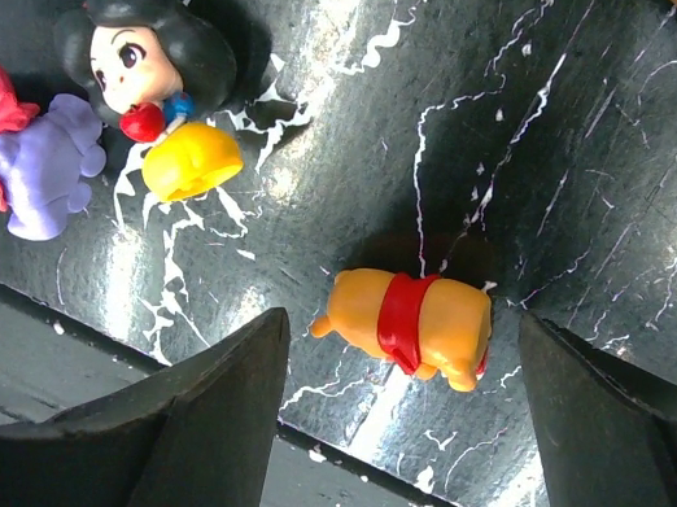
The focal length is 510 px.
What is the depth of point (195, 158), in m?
0.12
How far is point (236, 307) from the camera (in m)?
0.18
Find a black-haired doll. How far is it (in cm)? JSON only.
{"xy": [153, 65], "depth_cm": 11.6}
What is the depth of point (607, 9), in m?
0.12
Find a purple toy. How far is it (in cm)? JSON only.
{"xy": [42, 156], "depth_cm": 13.6}
